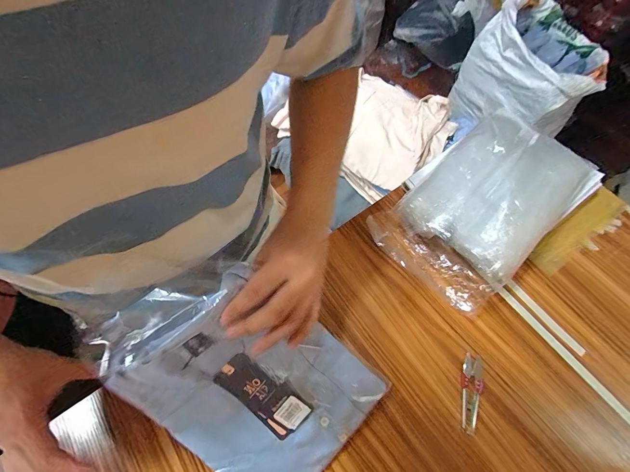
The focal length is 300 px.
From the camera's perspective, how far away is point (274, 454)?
0.36 meters

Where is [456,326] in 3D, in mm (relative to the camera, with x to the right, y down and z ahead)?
(208, 133, 446)

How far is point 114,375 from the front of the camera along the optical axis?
319 millimetres

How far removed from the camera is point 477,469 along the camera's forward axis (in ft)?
1.24

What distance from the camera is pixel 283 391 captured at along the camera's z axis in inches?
14.26

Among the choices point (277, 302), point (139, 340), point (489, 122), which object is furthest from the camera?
point (489, 122)

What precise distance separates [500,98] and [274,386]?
1.22 m

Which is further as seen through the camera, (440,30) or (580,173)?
(440,30)

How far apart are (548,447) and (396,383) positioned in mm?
198

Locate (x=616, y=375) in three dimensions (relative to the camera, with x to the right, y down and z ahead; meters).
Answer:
(0.410, 0.191, 0.412)

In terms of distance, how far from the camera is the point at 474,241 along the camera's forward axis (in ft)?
1.40

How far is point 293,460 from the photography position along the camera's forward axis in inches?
14.24

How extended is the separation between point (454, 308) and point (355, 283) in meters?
0.15

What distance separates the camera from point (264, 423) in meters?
0.36

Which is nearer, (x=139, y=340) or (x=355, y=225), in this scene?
(x=139, y=340)

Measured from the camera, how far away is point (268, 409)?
1.181 ft

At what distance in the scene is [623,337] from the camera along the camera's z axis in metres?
0.43

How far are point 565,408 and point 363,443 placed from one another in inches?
10.72

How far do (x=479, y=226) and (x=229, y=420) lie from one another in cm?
40.5

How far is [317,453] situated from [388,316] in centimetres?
20.0

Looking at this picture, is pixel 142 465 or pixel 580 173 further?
pixel 580 173

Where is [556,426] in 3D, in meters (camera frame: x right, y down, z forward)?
(0.313, 0.248, 0.394)

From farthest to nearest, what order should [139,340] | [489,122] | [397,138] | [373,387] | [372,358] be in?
[397,138] → [489,122] → [372,358] → [373,387] → [139,340]
